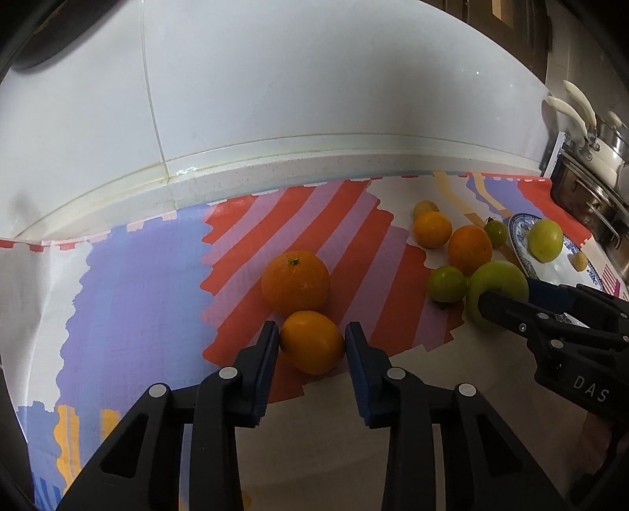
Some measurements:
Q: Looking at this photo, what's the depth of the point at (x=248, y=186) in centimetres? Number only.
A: 22.5
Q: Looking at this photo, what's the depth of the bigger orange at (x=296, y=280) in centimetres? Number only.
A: 13.1
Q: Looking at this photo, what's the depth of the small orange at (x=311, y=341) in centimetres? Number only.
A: 10.7
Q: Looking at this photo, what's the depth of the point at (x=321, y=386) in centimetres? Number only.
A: 12.0
